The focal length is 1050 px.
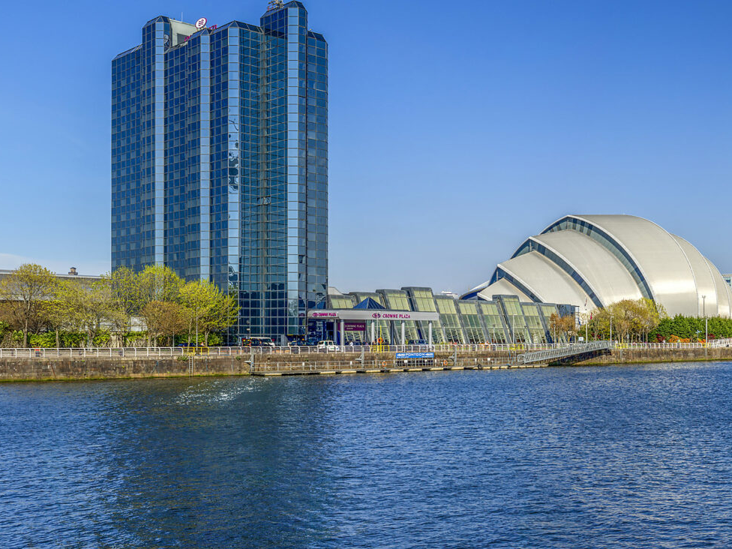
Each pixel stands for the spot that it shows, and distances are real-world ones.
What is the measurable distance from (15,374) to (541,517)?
53.8 metres

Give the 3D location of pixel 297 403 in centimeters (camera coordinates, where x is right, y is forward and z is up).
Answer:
(-317, 5354, -636)

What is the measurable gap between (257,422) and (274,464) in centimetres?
1183

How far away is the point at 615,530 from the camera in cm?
2162

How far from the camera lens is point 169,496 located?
27.6 meters

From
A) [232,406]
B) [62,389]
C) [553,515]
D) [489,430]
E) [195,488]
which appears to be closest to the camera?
[553,515]

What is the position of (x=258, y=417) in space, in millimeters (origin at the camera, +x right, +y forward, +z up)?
(-4329, 46284, -6061)

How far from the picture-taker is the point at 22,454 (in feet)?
116

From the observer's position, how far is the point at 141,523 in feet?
79.7

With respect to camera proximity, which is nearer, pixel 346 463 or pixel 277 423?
pixel 346 463

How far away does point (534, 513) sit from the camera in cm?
2352

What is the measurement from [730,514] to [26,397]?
42.7 meters

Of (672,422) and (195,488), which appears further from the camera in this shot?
(672,422)

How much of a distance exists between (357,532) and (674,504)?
7.65 meters

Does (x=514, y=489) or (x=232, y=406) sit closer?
(x=514, y=489)

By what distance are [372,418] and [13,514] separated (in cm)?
2085

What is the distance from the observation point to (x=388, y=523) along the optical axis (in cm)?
2317

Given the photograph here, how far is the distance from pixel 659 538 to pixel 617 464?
1015 cm

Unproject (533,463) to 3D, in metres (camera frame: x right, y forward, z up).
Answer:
(4.98, 30.97, -5.67)

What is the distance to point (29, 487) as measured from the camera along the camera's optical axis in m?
29.2

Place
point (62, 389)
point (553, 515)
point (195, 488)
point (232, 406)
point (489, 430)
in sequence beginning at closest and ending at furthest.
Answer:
point (553, 515), point (195, 488), point (489, 430), point (232, 406), point (62, 389)

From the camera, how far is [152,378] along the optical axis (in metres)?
73.2

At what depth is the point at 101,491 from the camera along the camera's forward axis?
93.1 feet
